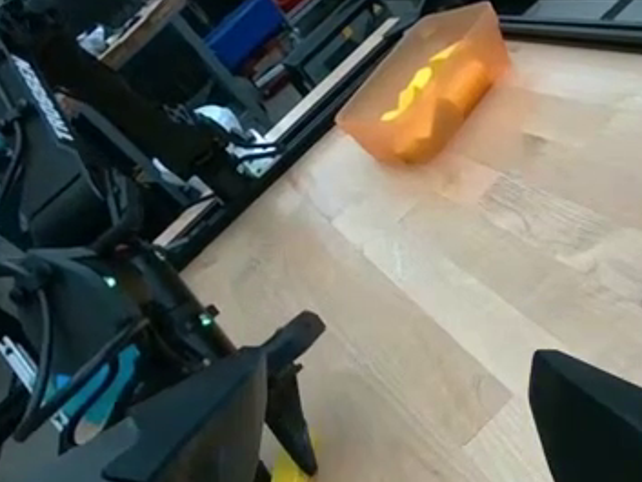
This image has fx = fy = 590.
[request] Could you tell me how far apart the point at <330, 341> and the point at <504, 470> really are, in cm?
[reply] Around 22.1 centimeters.
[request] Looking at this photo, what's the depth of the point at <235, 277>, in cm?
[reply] Roughly 73.5 centimeters.
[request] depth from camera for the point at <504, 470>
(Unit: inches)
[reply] Approximately 13.2 inches.
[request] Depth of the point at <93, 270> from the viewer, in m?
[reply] The point at <93, 270> sits about 0.359 meters away.
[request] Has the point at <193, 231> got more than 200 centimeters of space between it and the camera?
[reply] no
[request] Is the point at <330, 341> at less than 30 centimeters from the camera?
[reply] no
